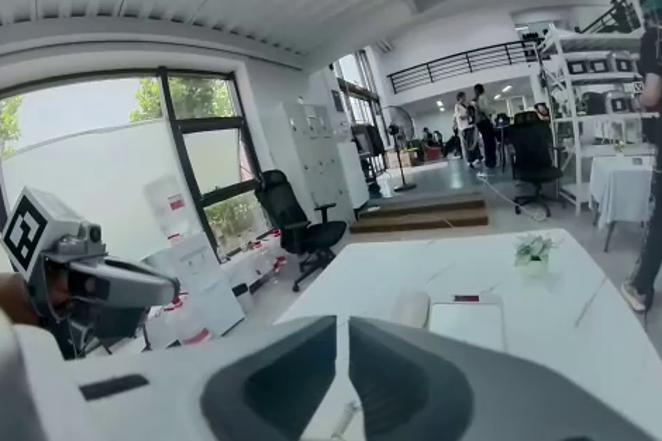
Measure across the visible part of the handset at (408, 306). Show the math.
Real size ≈ 5.3 cm
Edges: (394, 304), (429, 311)
Apparent size = √((429 − 394)² + (311 − 304)²) = 36 px
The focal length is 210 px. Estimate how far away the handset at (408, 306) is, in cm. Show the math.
Distance = focal length × real size / apparent size = 210 × 5.3 / 36 = 30.9 cm
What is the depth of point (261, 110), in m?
2.423
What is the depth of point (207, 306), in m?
1.434
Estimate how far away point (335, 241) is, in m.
1.864
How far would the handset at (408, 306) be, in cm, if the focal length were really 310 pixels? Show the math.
Distance = focal length × real size / apparent size = 310 × 5.3 / 36 = 45.6 cm
